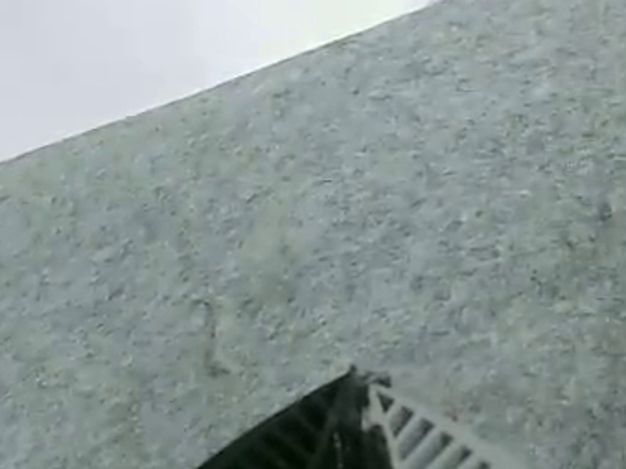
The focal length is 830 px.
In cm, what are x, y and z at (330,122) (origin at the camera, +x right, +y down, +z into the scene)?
(0.8, -4.8, 36.1)

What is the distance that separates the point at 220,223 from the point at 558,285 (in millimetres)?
142

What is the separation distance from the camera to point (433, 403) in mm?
230

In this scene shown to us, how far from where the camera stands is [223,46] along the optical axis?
1.340 ft

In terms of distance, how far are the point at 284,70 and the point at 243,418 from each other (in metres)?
0.208

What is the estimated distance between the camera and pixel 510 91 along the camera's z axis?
1.088 ft

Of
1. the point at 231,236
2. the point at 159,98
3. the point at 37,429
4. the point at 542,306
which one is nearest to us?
the point at 542,306

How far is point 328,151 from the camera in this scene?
0.344 metres

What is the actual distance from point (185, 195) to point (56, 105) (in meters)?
0.102

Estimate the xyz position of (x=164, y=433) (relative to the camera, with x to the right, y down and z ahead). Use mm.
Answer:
(-45, 61, 258)

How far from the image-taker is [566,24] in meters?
0.353

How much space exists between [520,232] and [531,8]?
15.0cm

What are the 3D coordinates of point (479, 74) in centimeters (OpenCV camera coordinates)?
(7.0, -6.8, 34.9)

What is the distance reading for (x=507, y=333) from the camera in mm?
238

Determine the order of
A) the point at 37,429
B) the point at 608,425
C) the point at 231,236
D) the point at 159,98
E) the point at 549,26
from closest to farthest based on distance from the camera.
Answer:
the point at 608,425, the point at 37,429, the point at 231,236, the point at 549,26, the point at 159,98

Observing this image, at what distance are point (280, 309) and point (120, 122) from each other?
183 mm

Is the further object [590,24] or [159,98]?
[159,98]

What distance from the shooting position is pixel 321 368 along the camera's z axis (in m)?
0.254

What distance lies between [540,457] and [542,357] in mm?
32

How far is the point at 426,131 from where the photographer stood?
33.1 centimetres

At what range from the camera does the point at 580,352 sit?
0.734 ft

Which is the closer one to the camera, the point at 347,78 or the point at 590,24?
the point at 590,24

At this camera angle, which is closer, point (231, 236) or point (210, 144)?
point (231, 236)
